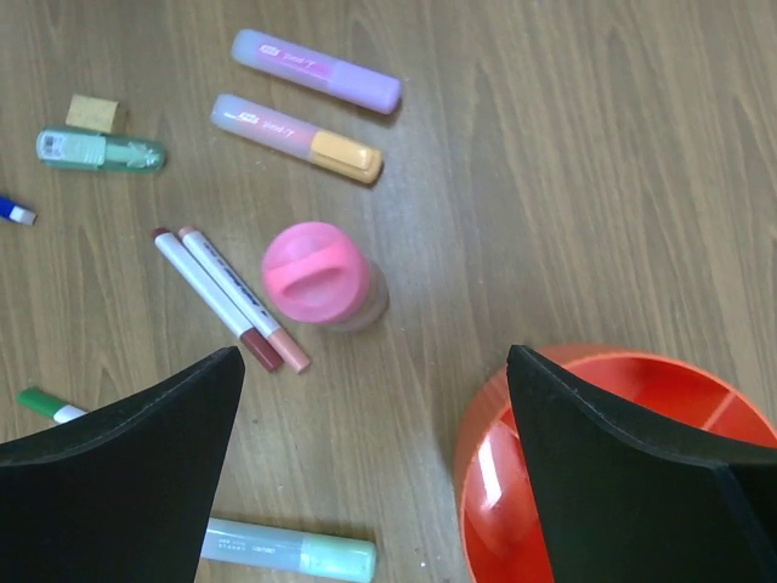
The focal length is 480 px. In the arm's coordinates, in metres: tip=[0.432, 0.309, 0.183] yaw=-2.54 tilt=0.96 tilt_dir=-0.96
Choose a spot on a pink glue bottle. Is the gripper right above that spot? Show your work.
Pink glue bottle: at (322, 282)
Where the gripper would land: (387, 346)
Offset right in the image ≈ -0.021 m
Offset up in the image ≈ 0.028 m
Image right, in the arm's axes = (cos(yaw), sin(yaw)) = (cos(-2.54), sin(-2.54)) = (-0.824, -0.566)
Image up, in the arm's axes = (-sin(yaw), cos(yaw)) = (0.566, -0.824)
Move = offset right · image right + offset up · image up = -0.021 · (-0.824, -0.566) + 0.028 · (0.566, -0.824) = (0.033, -0.011) m
New position = tip + move = (0.432, 0.309) + (0.033, -0.011) = (0.465, 0.298) m
Distance to move = √(0.033² + (-0.011)²) = 0.035 m
Lined up (within 0.02 m)? 0.035 ≥ 0.02, so no
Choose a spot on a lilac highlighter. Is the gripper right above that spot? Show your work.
Lilac highlighter: at (289, 61)
Where the gripper would land: (387, 346)
Offset right in the image ≈ -0.062 m
Offset up in the image ≈ 0.187 m
Image right, in the arm's axes = (cos(yaw), sin(yaw)) = (cos(-2.54), sin(-2.54)) = (-0.824, -0.566)
Image up, in the arm's axes = (-sin(yaw), cos(yaw)) = (0.566, -0.824)
Move = offset right · image right + offset up · image up = -0.062 · (-0.824, -0.566) + 0.187 · (0.566, -0.824) = (0.157, -0.119) m
New position = tip + move = (0.432, 0.309) + (0.157, -0.119) = (0.589, 0.190) m
Distance to move = √(0.157² + (-0.119)²) = 0.197 m
Lined up (within 0.02 m)? 0.197 ≥ 0.02, so no
